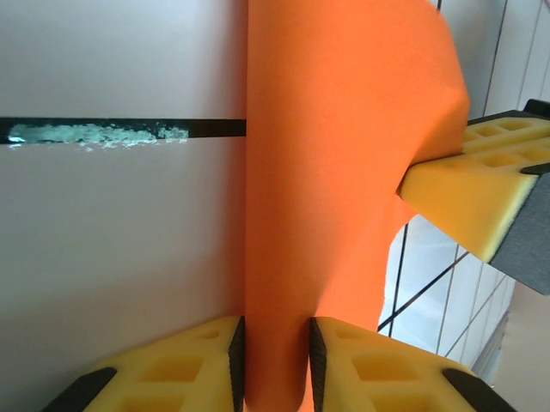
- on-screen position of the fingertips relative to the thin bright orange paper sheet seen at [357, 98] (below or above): Below
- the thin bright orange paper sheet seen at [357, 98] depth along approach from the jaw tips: 29 millimeters
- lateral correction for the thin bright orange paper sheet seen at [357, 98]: Right
